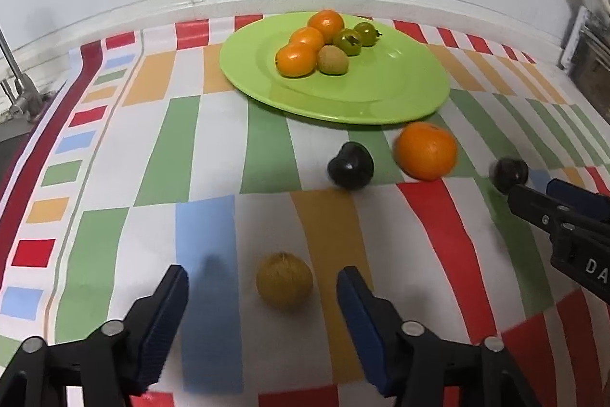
toward the small yellow-brown fruit at pixel (283,286), the camera-relative depth direction for the green plate at pixel (386,94): closer
The horizontal direction the small yellow-brown fruit at pixel (283,286) must move in the image to reach the green plate at pixel (386,94) is right.
For the small yellow-brown fruit at pixel (283,286) versus the green plate at pixel (386,94) in the camera frame, the vertical direction is down.
